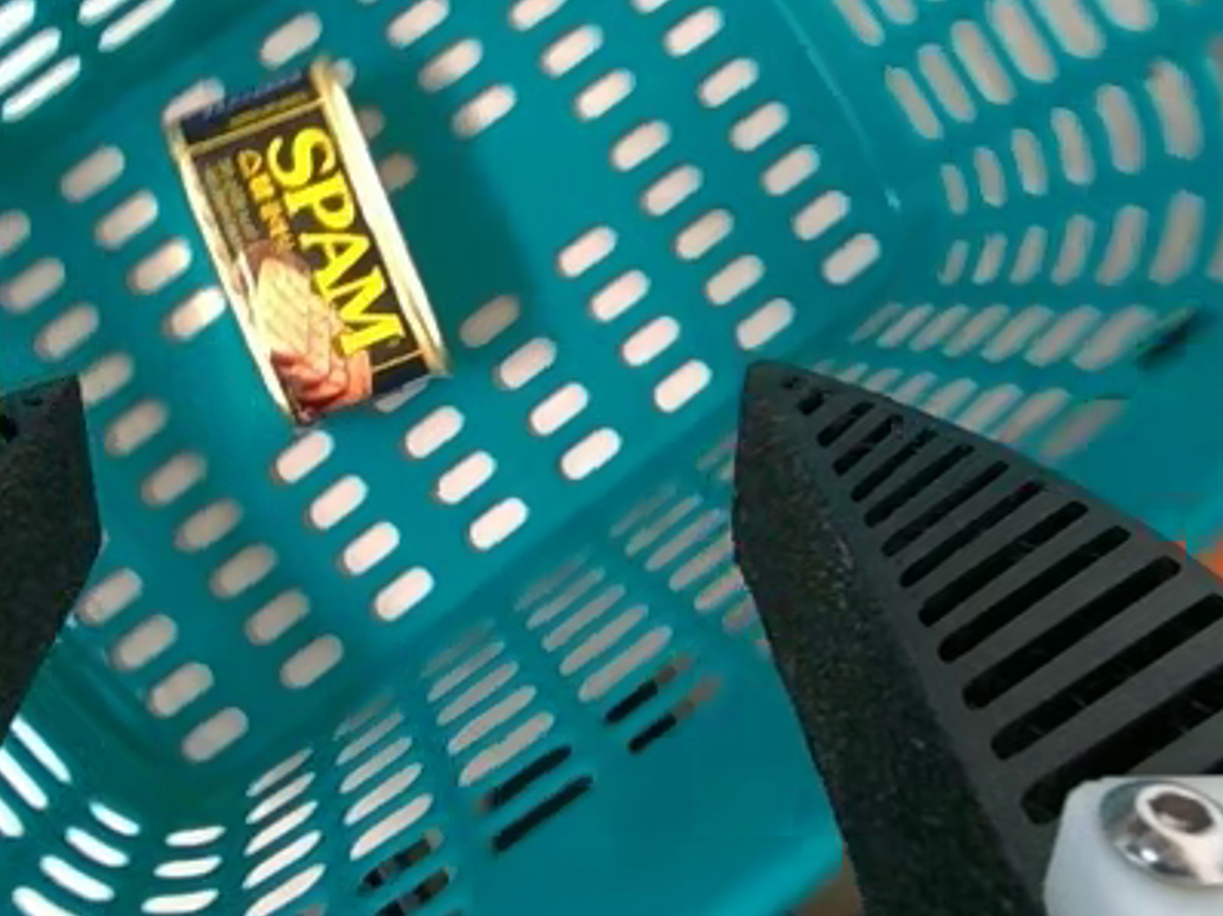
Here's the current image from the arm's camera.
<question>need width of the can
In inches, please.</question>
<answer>2.0 inches.</answer>
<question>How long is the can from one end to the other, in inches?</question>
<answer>3.6 inches.</answer>
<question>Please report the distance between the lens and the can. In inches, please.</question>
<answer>13.0 inches.</answer>
